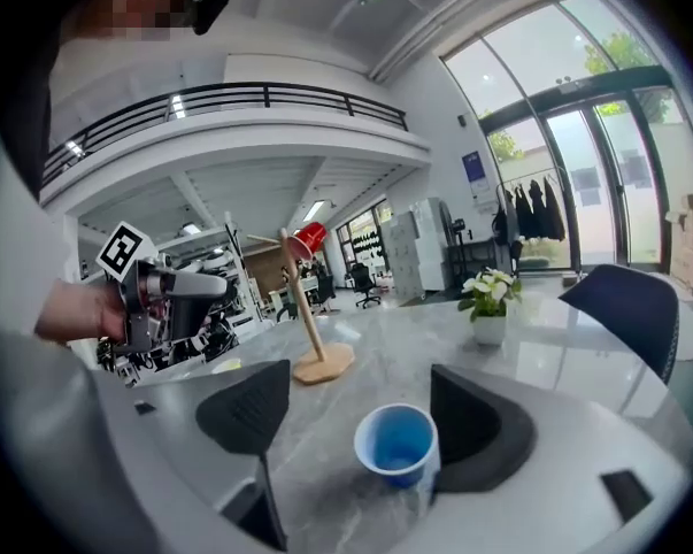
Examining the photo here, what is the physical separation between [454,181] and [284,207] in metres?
3.645

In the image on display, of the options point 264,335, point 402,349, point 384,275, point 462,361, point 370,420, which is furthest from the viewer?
point 384,275

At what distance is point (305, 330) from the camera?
694 millimetres

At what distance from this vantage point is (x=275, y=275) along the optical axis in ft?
17.103

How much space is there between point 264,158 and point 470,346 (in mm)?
2886

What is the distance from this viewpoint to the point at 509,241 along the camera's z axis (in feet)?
6.050

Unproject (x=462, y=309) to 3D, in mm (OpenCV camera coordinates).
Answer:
(225, 64, 291)

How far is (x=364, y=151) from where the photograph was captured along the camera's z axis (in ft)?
6.848

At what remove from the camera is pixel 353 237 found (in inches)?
208.86

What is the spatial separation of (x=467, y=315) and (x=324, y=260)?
17.531ft

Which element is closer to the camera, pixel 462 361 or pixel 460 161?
pixel 462 361

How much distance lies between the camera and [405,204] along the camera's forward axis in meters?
3.550

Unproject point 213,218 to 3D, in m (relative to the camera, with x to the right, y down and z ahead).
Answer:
(-2.743, -1.188, 3.010)

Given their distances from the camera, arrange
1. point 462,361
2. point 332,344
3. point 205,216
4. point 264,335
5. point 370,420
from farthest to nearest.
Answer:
point 205,216, point 264,335, point 332,344, point 462,361, point 370,420

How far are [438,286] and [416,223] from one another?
126.2 centimetres

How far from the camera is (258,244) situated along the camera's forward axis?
504.4 centimetres

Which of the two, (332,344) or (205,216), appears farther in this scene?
(205,216)

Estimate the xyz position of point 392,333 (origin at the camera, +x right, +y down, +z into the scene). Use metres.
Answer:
(0.128, 0.161, 0.461)

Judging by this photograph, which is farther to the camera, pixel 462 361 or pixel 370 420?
pixel 462 361

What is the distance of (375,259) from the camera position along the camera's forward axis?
200.50 inches

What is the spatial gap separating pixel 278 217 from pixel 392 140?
132.44 inches

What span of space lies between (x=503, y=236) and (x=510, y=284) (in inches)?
106.25

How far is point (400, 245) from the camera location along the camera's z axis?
11.363 ft
